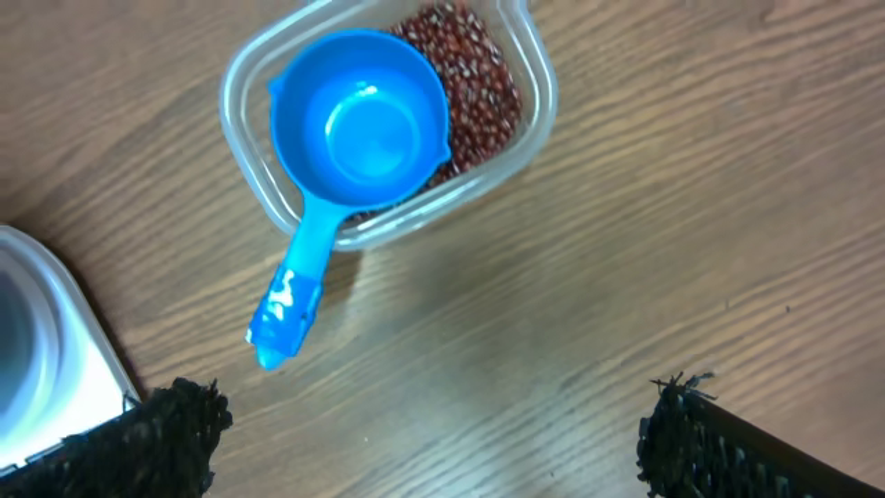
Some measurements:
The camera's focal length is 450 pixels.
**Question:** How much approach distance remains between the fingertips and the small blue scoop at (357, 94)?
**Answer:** 8 in

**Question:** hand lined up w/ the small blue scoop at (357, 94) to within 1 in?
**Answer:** nope

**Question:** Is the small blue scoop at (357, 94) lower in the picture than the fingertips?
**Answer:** nope

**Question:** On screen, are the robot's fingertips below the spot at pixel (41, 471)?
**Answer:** nope

